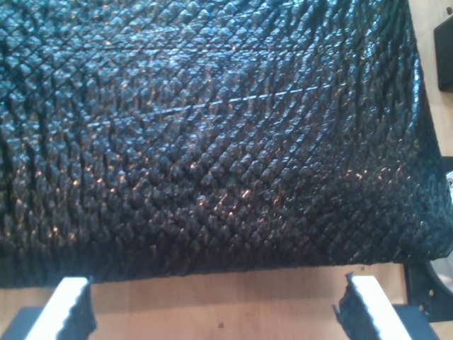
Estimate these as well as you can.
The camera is thirty-five centimetres above the work surface.
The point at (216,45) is nine centimetres above the work surface.
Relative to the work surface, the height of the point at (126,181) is ten centimetres.
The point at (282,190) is ten centimetres above the work surface.
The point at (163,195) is ten centimetres above the work surface.
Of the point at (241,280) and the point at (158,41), the point at (241,280) is lower.
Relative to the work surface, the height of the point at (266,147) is ten centimetres.
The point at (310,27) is nine centimetres above the work surface.
